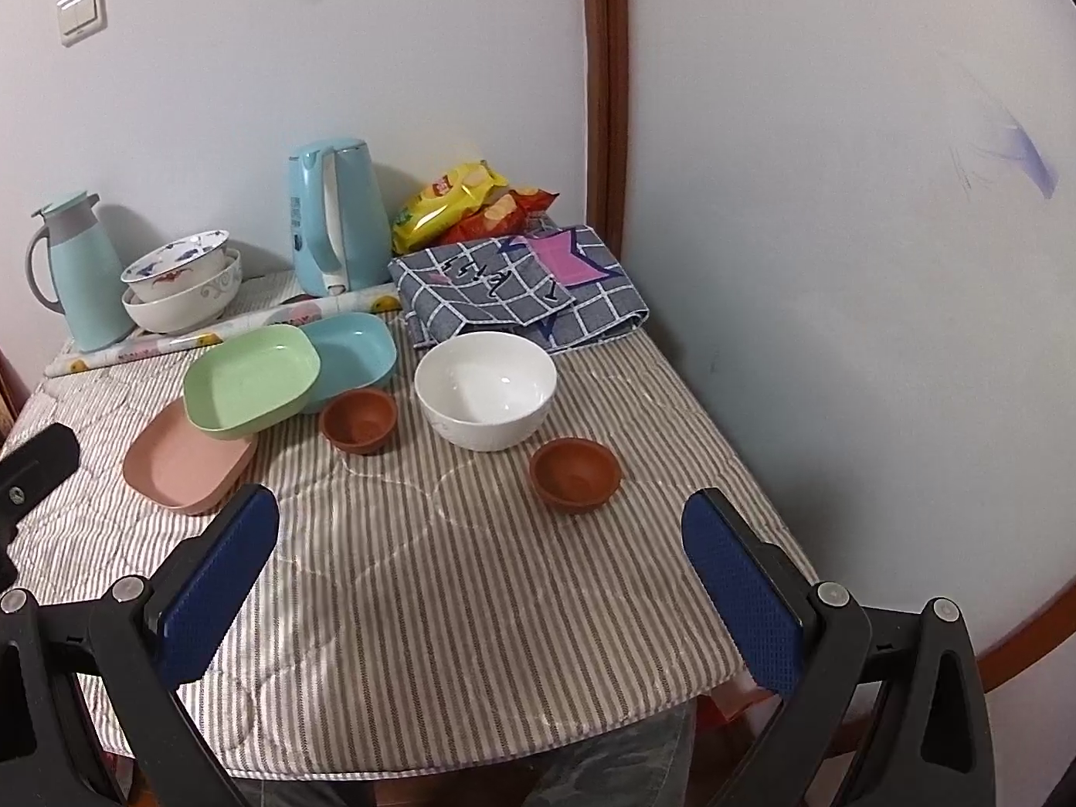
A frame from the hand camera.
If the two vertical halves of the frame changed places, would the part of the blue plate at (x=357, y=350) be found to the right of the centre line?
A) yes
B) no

A)

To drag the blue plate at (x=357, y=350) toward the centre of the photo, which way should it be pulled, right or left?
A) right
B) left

A)

